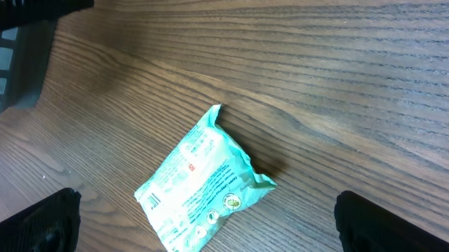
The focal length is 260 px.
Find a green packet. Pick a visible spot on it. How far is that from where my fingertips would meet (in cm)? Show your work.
Where the fingertips would meet: at (213, 203), depth ≈ 9.5 cm
Green packet: at (204, 185), depth ≈ 18.0 cm
Ahead = object depth - fingertip depth = 18.0 - 9.5 = 8.5 cm
Right of the fingertips ≈ -0.6 cm
Down from the fingertips ≈ 1.9 cm
Distance = √(ahead² + right² + down²) = √(8.5² + (-0.6)² + 1.9²) = 8.7 cm
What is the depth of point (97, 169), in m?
0.287
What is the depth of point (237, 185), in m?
0.167
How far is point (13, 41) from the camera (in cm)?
29.2
